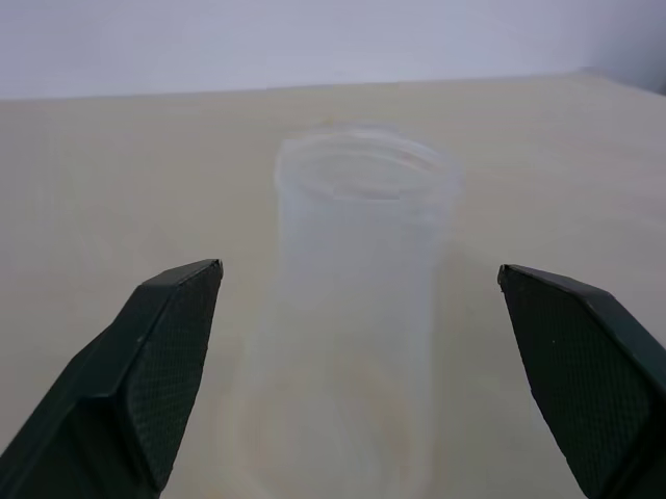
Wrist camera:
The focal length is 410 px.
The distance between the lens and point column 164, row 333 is 67mm.
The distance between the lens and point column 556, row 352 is 77mm.
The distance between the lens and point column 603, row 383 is 64mm.
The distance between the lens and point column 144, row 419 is 61mm.
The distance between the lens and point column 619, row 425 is 61mm.
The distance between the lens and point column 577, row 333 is 71mm.
